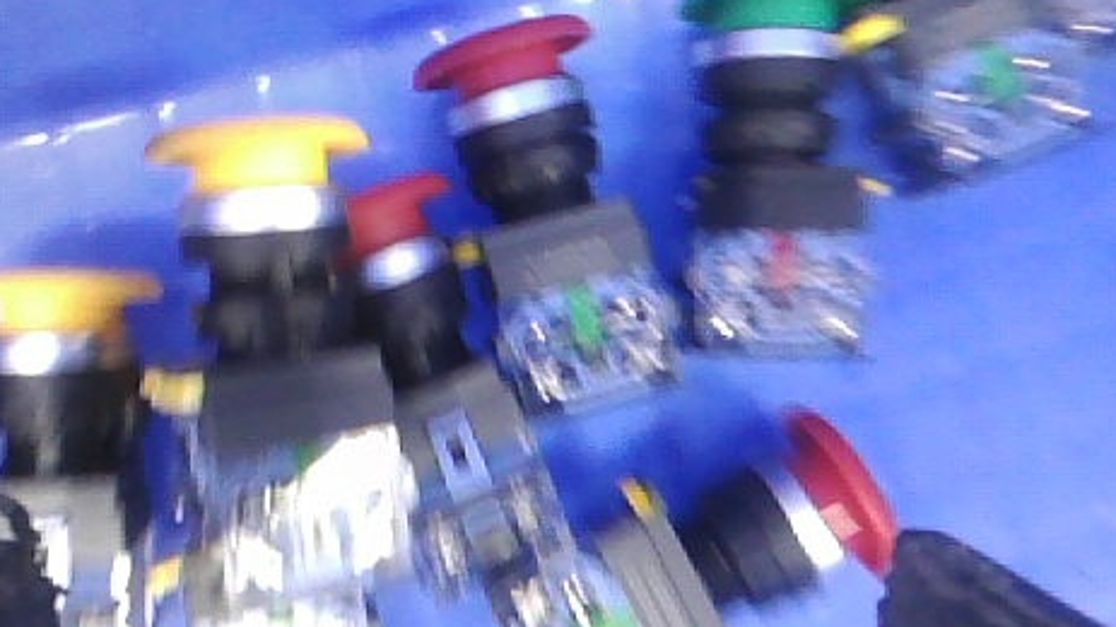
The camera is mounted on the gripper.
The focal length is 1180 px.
1. Counting pixel columns from the left edge, does the yellow button at 256,150 come after the middle column?
no
2. Should the operator aim the camera further left or right to frame the yellow button at 256,150 in the middle?
left
